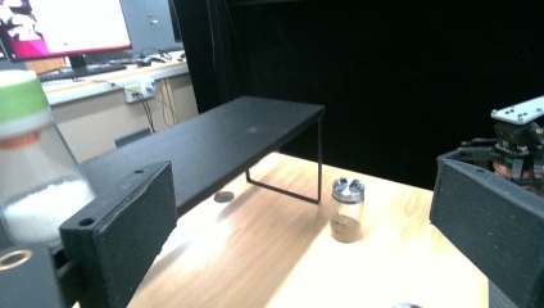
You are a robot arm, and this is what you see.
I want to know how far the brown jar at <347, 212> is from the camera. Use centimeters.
About 50.2 centimeters from the camera.
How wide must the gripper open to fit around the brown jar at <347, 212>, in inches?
2.2 inches or so.
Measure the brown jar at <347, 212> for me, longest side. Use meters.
0.125 meters end to end.
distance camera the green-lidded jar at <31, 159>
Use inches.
Around 8.2 inches.
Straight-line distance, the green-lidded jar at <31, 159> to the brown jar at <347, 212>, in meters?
It's about 0.442 meters.
